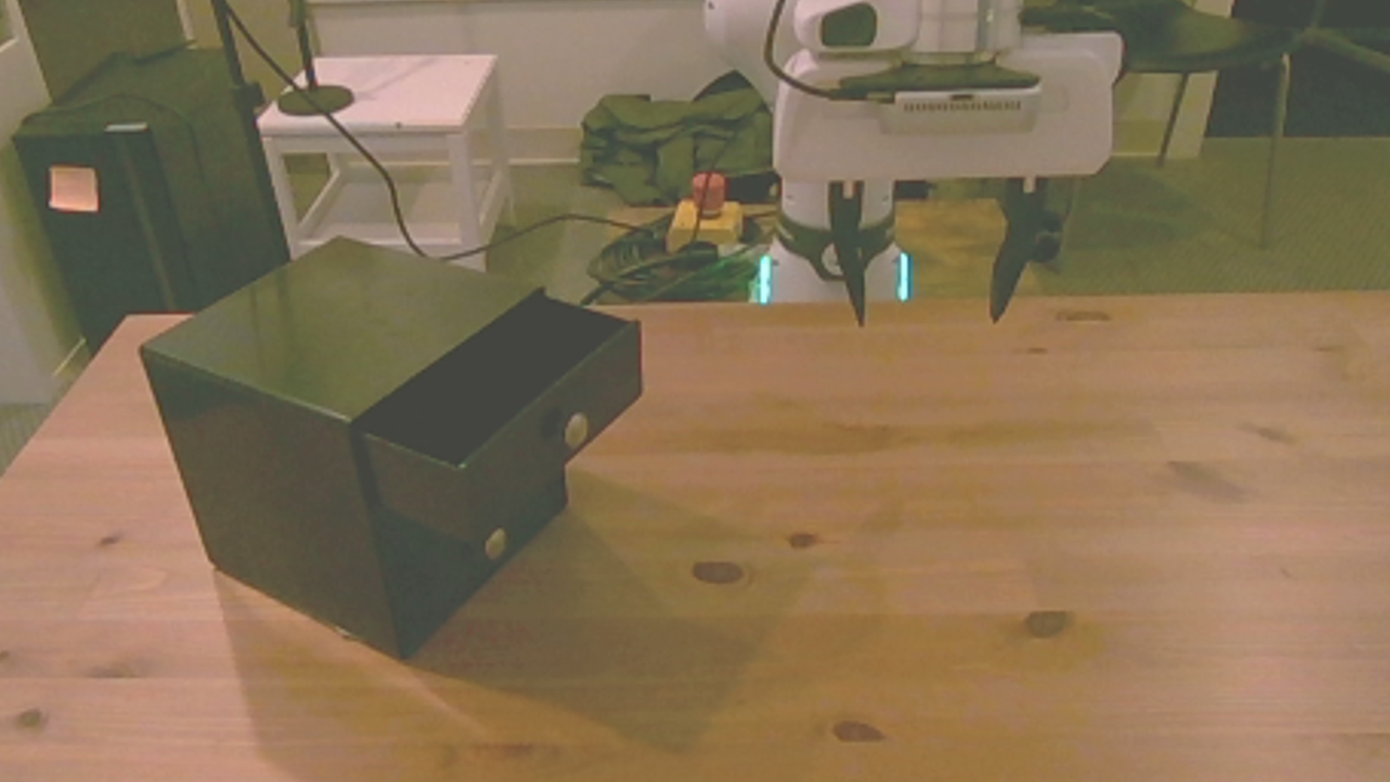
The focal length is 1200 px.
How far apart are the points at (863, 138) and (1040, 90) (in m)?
0.103
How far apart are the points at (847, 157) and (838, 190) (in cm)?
2.4
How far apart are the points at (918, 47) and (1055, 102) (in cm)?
9.5
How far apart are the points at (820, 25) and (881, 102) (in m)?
0.061
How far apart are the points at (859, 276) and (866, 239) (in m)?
0.024
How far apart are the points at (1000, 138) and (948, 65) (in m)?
0.059
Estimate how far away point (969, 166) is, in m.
0.704
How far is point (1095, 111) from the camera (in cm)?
68.5
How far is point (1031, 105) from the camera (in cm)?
68.9
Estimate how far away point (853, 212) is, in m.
0.730
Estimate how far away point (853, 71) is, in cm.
67.4
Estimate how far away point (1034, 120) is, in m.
0.690
